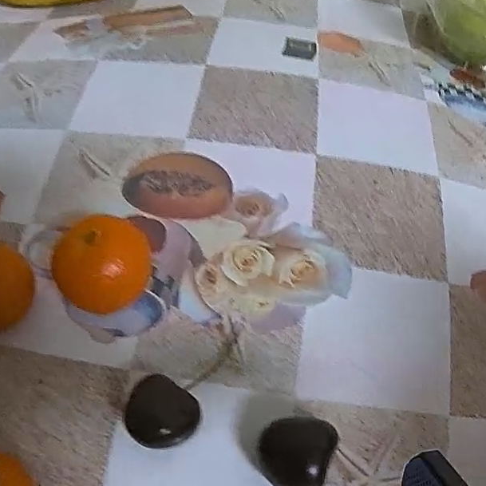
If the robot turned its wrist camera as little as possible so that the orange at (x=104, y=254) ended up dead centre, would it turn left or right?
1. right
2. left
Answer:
2.
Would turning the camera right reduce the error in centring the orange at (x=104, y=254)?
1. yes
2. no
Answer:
2.
